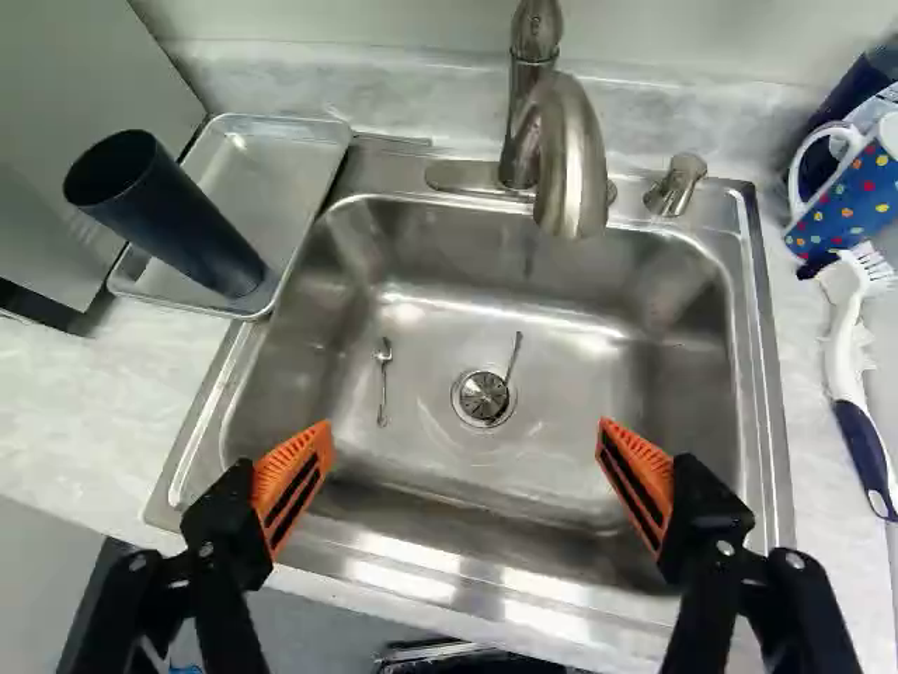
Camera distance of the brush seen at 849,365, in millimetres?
Close to 331 millimetres.
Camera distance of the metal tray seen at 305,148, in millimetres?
Close to 504 millimetres.
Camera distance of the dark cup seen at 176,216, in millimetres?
Close to 298 millimetres.
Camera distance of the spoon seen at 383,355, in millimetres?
Close to 593 millimetres.
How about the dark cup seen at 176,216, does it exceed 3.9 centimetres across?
yes
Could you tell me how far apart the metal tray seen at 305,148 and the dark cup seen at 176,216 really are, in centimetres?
It's about 27.8 centimetres.
